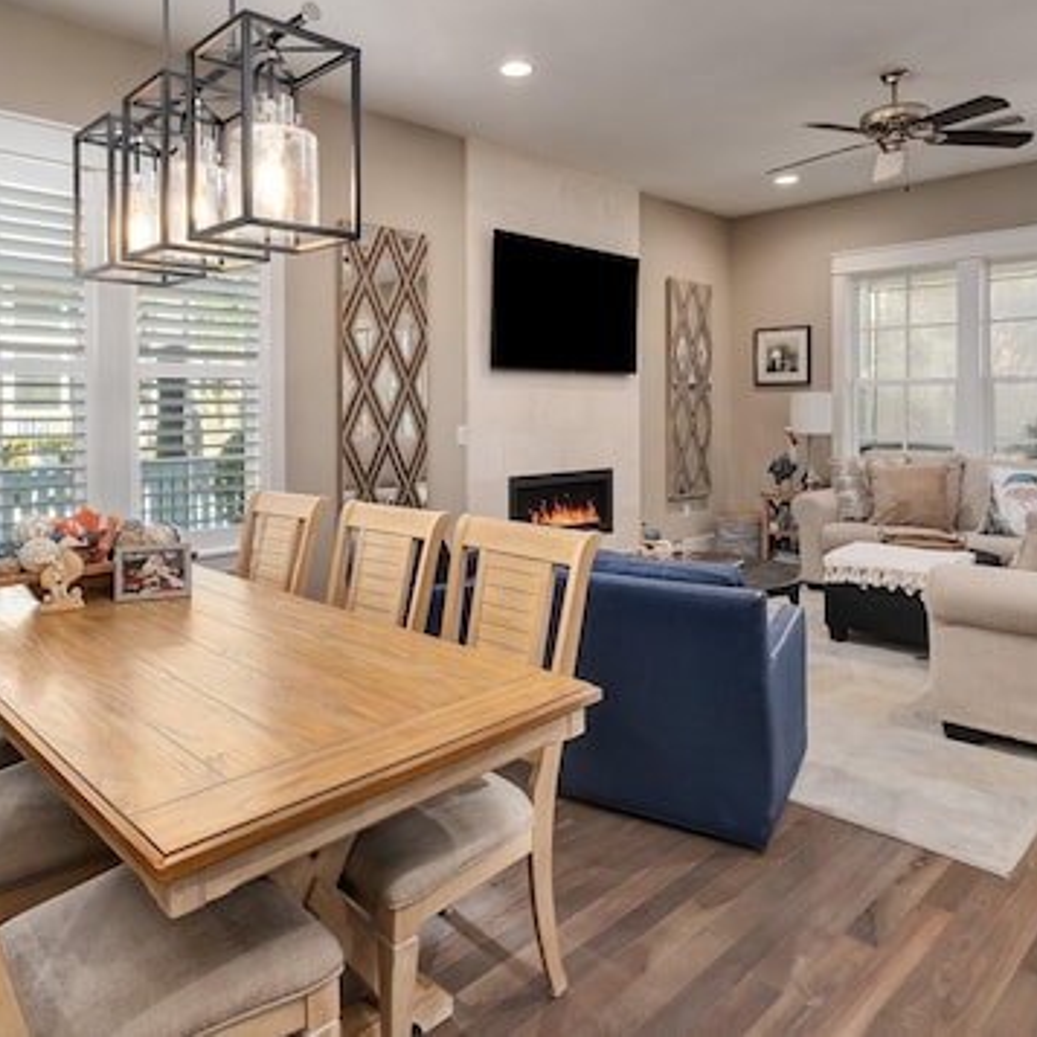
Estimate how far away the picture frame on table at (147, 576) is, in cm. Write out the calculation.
Opposite edges: (112, 573), (191, 573)
Real size ≈ 21.5 cm
Size in the image = 191 − 112 = 79 px
Focal length ≈ 830 px
Depth = focal length × real size / size in the image = 830 × 21.5 / 79 = 225.9 cm
